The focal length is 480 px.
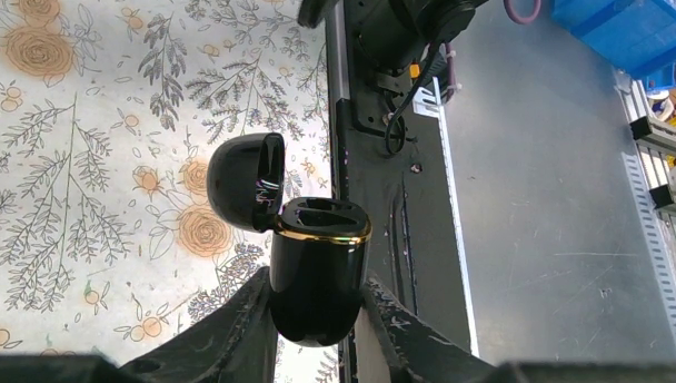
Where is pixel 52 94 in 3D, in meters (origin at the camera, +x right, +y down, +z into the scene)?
(-0.199, -0.068, 0.330)

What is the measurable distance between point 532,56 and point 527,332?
1.260ft

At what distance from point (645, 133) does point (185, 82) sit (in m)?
0.667

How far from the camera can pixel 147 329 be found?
30.3cm

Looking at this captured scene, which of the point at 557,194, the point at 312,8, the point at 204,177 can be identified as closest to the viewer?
the point at 312,8

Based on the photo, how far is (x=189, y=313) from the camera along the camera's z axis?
12.59 inches

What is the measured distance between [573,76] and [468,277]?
0.407 metres

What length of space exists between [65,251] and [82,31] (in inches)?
6.73

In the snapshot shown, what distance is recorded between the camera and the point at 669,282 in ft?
2.087

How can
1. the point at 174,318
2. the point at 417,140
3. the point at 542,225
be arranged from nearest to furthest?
the point at 174,318
the point at 417,140
the point at 542,225

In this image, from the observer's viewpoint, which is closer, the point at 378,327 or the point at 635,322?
the point at 378,327

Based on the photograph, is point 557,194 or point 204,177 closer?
point 204,177

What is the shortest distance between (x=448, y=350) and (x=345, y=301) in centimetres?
2.8

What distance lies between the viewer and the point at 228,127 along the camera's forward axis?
390mm

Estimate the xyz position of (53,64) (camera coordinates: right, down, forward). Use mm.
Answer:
(-203, -91, 338)

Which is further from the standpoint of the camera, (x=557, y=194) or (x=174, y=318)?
(x=557, y=194)

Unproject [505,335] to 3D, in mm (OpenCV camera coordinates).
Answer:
(159, 138, 453)

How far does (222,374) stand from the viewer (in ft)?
0.219

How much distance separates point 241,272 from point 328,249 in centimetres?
26.5

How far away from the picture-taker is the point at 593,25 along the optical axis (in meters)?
0.719

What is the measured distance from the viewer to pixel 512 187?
54.0cm

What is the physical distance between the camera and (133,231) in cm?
32.2

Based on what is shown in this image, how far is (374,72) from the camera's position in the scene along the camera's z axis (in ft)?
1.594
